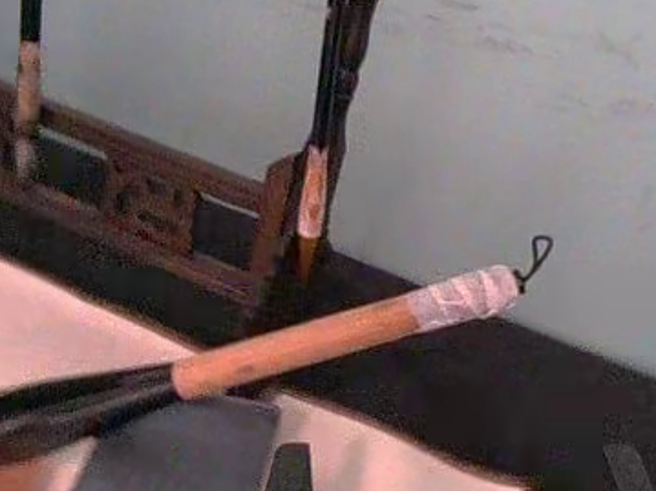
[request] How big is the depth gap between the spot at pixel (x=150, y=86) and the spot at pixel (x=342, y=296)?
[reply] 70 mm.
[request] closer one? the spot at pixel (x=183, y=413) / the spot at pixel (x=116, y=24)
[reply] The spot at pixel (x=183, y=413).
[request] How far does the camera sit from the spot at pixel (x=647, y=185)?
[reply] 402 mm.
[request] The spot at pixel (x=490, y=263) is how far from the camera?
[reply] 460 mm.
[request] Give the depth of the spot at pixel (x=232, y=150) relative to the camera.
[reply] 509 mm.
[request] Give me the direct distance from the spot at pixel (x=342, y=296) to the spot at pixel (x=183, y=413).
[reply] 193 mm.
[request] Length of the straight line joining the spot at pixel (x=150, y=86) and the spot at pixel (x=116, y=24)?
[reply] 46 mm.
